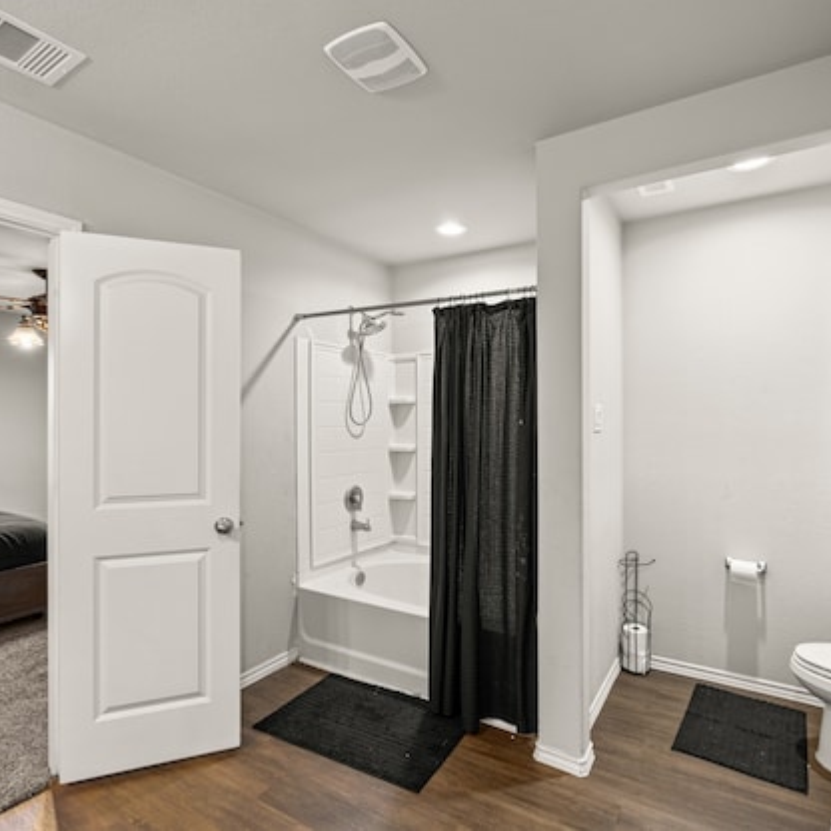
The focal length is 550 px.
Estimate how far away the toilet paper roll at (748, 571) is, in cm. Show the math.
Endpoints: (724, 566), (767, 571)
Real size: about 22.2 cm
Size in pixels = sqrt((767 - 724)^2 + (571 - 566)^2) = 43 px
Distance = focal length * real size / size in pixels = 550 * 22.2 / 43 = 284.0 cm
